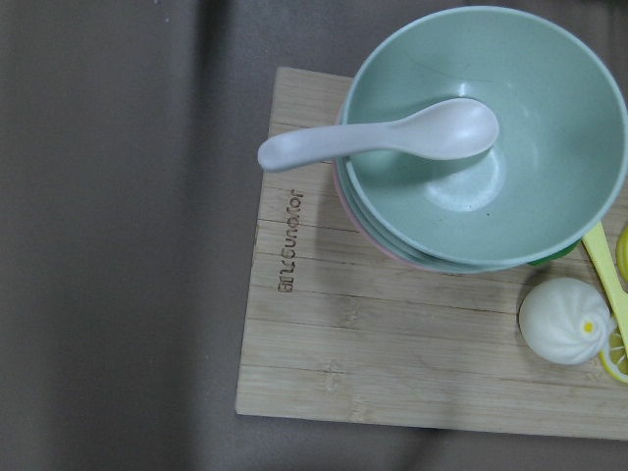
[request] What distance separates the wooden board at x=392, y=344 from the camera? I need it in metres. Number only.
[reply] 0.318
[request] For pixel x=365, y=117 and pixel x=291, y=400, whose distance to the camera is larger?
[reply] pixel x=291, y=400
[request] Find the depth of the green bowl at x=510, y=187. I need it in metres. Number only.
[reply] 0.262
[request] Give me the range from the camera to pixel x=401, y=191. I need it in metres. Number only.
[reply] 0.264
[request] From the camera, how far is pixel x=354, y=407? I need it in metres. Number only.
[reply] 0.313
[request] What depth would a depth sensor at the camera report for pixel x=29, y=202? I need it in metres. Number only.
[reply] 0.302
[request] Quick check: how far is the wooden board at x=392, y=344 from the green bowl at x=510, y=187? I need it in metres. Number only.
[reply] 0.132
